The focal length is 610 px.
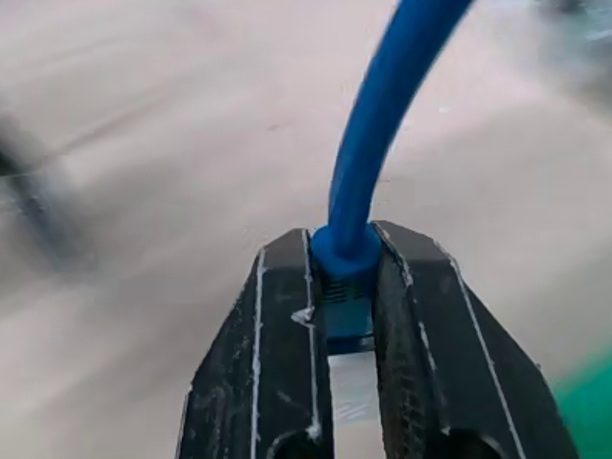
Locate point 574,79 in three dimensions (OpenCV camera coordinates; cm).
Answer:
(15.9, -8.9, 35.9)

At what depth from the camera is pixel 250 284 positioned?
0.08 metres

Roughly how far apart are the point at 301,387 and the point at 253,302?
0.049ft

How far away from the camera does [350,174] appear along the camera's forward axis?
0.250ft

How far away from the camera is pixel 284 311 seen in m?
0.07

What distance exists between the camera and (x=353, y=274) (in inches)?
3.45

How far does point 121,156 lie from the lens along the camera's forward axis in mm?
364

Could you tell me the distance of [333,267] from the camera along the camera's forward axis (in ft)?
0.29

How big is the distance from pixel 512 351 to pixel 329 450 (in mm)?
23

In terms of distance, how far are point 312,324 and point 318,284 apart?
1.1cm

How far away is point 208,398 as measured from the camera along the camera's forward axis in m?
0.07

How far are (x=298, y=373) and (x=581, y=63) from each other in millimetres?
363

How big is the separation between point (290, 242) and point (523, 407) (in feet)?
0.12

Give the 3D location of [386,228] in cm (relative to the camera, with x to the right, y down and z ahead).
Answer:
(1.2, 0.0, 9.1)

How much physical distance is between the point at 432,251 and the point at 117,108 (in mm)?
356

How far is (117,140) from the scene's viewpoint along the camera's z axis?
37.4 centimetres

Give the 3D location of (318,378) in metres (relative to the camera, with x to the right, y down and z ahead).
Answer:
(0.001, 0.015, 0.064)

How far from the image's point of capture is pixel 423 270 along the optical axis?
79mm
